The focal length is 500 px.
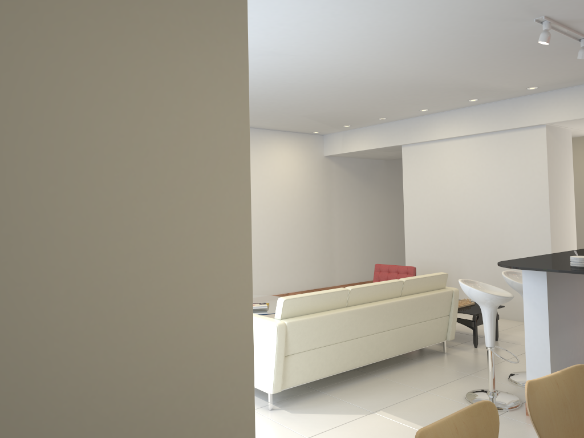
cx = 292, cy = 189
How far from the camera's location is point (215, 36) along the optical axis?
206 cm

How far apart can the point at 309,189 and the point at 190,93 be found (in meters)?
8.11

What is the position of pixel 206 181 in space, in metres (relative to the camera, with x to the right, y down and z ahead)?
(-0.34, -0.03, 2.00)

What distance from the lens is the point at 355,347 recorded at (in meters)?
4.72

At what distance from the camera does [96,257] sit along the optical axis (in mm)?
1725

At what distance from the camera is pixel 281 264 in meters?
9.52

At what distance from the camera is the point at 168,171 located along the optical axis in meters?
1.91

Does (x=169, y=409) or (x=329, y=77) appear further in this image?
(x=329, y=77)

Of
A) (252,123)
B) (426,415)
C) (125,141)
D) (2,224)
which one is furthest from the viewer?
(252,123)

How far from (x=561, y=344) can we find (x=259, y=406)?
8.19 feet

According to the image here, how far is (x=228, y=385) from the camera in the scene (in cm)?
203

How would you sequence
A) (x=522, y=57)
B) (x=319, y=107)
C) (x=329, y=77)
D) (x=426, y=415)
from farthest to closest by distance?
(x=319, y=107) > (x=329, y=77) > (x=522, y=57) > (x=426, y=415)

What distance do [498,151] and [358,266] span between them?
431cm

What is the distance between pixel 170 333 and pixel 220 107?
904 mm

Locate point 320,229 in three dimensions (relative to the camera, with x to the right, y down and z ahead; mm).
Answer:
(569, 813, 10171)

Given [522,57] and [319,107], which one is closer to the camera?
[522,57]

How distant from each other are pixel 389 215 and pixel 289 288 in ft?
10.6

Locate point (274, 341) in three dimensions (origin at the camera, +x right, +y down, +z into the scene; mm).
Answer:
(-141, 1240, 4099)

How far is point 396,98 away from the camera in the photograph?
23.3 feet

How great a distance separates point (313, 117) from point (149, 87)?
6598mm

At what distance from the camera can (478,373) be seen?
4.99 meters

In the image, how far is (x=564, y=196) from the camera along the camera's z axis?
23.6 feet

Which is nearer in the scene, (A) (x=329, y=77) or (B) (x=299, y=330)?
(B) (x=299, y=330)
